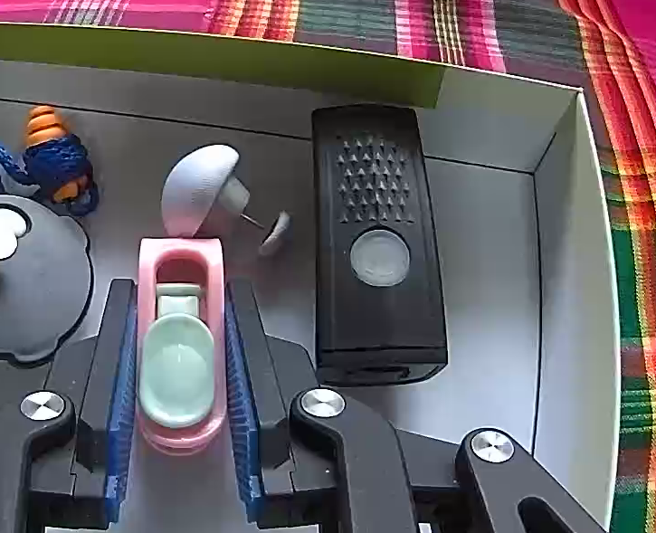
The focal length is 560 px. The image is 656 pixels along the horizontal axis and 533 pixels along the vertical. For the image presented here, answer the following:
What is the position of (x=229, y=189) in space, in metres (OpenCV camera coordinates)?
(-0.022, -0.017, 0.124)

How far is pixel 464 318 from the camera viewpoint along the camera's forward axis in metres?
0.138

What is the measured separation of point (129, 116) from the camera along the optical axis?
0.155m

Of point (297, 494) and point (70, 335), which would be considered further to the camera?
point (70, 335)

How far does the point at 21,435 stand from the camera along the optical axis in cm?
6.9

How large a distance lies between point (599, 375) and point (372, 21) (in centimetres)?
14.4

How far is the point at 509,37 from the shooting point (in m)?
0.188

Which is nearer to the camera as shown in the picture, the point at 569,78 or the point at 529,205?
the point at 529,205

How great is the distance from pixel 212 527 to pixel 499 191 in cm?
11.3

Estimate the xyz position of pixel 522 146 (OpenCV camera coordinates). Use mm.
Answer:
(56, -30, 147)

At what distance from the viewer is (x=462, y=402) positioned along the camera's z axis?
128 millimetres

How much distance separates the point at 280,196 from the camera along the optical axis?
0.148 meters

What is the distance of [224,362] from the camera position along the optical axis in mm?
110

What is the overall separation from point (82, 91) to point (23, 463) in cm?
12.1

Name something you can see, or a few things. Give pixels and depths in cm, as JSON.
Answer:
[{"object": "black disc", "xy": [6, 276], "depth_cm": 11.3}, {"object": "black doorbell", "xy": [373, 240], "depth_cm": 11.9}, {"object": "green-rimmed white box", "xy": [563, 276], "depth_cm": 12.9}]

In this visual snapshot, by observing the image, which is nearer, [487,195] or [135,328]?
[135,328]

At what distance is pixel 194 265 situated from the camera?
0.116 m

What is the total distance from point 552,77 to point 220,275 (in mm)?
141
